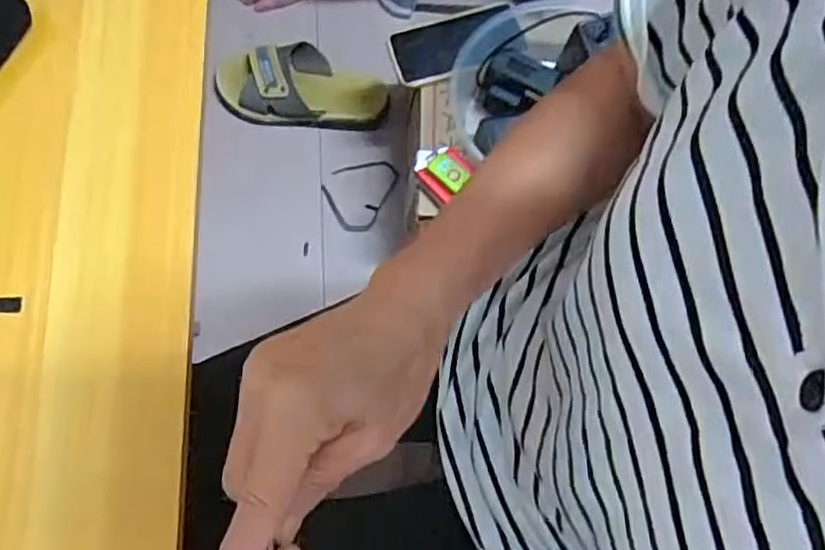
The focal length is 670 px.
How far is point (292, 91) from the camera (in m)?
0.947
